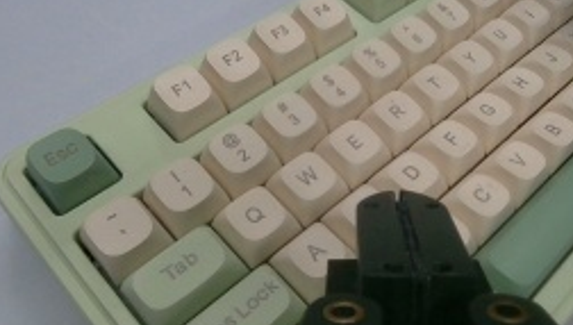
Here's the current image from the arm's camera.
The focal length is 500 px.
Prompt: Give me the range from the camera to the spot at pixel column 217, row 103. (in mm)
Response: Looks like 156 mm.

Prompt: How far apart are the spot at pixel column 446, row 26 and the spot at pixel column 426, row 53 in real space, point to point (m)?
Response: Best guess: 0.015 m.

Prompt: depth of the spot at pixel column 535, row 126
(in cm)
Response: Approximately 15.1 cm.

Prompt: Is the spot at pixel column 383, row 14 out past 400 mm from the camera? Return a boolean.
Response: false

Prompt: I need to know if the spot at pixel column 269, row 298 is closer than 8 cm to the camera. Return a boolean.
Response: false

